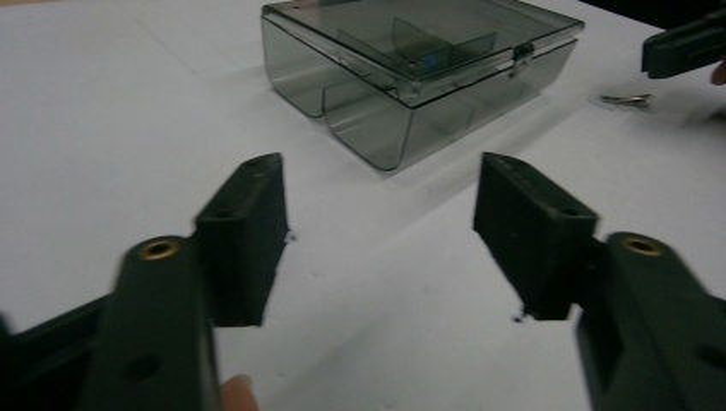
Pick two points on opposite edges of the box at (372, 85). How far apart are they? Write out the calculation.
Actual span ≈ 19.0 cm
Edges: (274, 85), (545, 85)
Apparent span = 545 − 274 = 271 px
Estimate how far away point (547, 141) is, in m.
0.247
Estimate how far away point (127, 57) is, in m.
0.255
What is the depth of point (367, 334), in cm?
13.8
